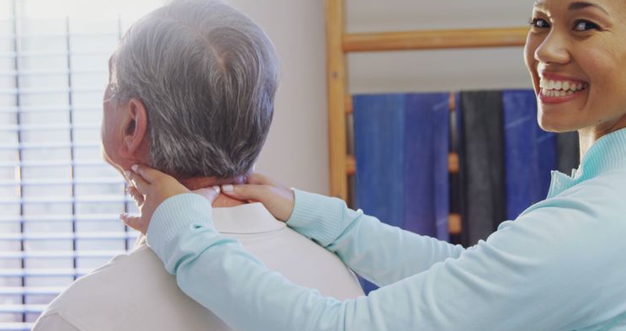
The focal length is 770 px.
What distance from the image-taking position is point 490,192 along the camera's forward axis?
194 cm

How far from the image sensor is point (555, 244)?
81 cm

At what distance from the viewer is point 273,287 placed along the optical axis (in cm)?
86

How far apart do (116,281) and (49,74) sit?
1.60 meters

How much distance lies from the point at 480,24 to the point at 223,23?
3.99 feet

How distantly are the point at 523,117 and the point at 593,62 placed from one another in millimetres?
1000

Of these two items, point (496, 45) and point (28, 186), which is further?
point (28, 186)

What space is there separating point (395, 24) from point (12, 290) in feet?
4.62

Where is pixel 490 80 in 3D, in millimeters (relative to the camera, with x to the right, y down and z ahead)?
(471, -226, 2030)

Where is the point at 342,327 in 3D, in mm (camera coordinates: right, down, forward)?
(32, 176, 849)

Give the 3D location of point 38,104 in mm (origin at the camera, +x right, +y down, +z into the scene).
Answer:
(-851, -189, 2424)

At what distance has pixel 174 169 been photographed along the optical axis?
1.01m

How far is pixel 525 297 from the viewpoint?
0.82 m

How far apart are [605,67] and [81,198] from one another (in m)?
1.81

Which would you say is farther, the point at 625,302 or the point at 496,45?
the point at 496,45

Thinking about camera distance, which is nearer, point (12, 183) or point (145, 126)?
point (145, 126)

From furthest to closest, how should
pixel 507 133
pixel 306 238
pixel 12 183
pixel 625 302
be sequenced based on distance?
pixel 12 183, pixel 507 133, pixel 306 238, pixel 625 302

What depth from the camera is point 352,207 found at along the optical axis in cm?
207

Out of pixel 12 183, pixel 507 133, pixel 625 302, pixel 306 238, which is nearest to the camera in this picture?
pixel 625 302

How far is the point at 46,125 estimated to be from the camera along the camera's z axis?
240cm

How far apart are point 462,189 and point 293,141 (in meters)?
0.48

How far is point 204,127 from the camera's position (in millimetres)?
971

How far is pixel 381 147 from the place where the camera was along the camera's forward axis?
1979 mm
